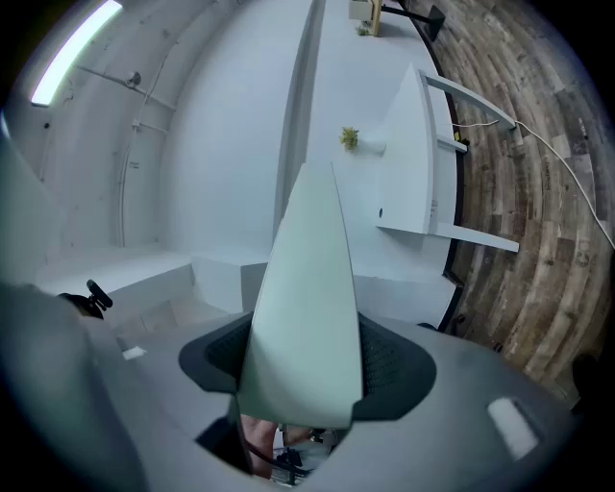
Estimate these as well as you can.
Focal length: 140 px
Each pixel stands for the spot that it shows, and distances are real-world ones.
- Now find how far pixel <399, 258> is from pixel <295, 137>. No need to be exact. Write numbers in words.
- One hundred twenty-eight centimetres
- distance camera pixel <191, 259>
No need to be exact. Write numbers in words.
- One hundred centimetres
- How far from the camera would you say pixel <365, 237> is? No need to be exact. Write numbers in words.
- One hundred five centimetres
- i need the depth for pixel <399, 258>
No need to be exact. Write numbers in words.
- One hundred three centimetres
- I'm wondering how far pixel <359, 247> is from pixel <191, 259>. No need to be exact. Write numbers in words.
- One hundred thirty-six centimetres
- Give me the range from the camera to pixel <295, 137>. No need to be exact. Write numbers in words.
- One hundred one centimetres
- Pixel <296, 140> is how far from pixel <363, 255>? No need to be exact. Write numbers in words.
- One hundred six centimetres
